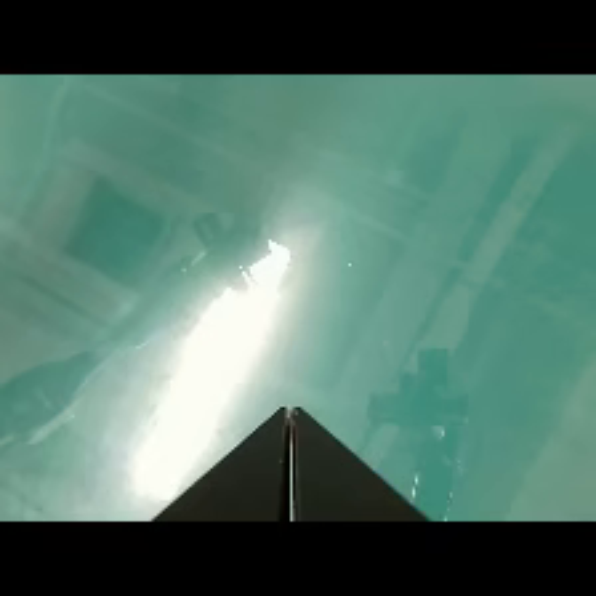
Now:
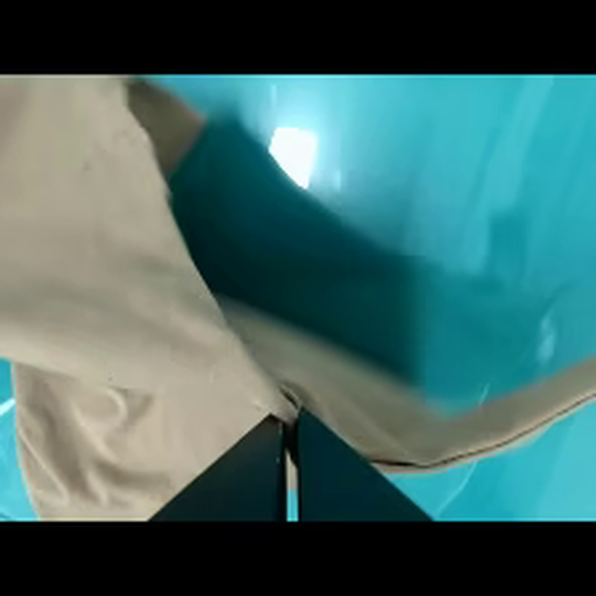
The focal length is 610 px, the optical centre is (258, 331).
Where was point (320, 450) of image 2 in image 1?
on the gripper
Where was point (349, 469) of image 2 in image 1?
on the gripper
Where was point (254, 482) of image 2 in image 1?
on the gripper
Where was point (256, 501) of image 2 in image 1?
on the gripper
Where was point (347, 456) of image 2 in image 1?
on the gripper
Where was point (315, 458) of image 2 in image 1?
on the gripper
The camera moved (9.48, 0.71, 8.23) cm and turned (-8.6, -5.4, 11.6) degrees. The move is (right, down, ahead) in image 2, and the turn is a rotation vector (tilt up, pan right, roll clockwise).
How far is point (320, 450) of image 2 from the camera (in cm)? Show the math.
In image 1: it moves with the camera, so can't triangulate
Depth by eye ≈ 13.3 cm
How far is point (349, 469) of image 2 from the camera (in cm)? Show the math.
In image 1: it moves with the camera, so can't triangulate
Depth by eye ≈ 12.3 cm
